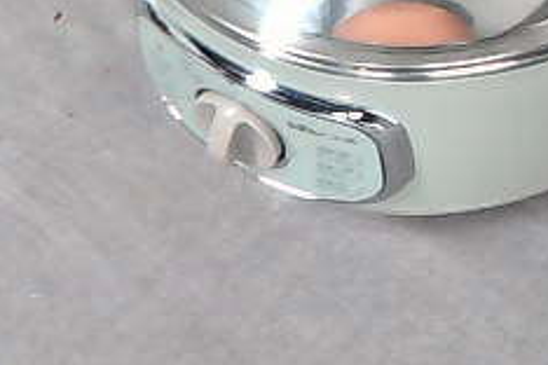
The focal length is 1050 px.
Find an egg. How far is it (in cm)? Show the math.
Pixel: (406, 22)
Edge pixels: (340, 23), (467, 23)
Span in pixels = 467 - 340 = 127 px
True span ≈ 5.3 cm
Depth = focal length * true span / span in pixels = 1050 * 5.3 / 127 = 43.8 cm
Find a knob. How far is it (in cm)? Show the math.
Pixel: (240, 139)
Edge pixels: (200, 117), (282, 158)
Span in pixels = sqrt((282 - 200)^2 + (158 - 117)^2) = 92 px
True span ≈ 3.5 cm
Depth = focal length * true span / span in pixels = 1050 * 3.5 / 92 = 39.9 cm
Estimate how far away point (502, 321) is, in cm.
43.8
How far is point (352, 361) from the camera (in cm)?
44.7
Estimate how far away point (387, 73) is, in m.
0.339
